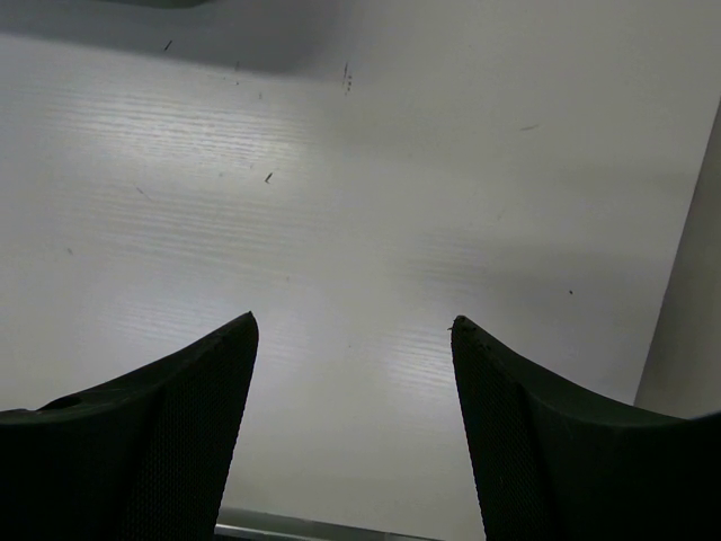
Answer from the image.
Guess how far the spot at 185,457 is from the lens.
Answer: ~9.2 cm.
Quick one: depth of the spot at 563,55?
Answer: ~27.1 cm.
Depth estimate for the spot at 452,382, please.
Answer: ~32.0 cm.
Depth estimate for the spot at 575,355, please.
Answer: ~31.1 cm.
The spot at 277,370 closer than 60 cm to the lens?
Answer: Yes.
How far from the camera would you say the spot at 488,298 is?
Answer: ~30.6 cm.
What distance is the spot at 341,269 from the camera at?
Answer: ~30.6 cm.
